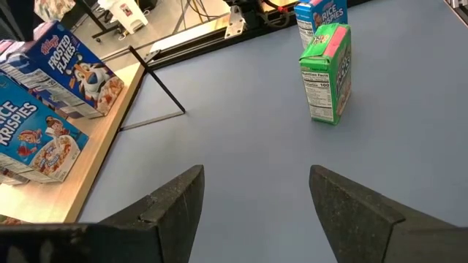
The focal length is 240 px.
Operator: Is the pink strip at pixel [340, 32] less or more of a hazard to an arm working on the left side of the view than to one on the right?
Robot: Less
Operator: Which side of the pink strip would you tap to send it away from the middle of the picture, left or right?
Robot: Left
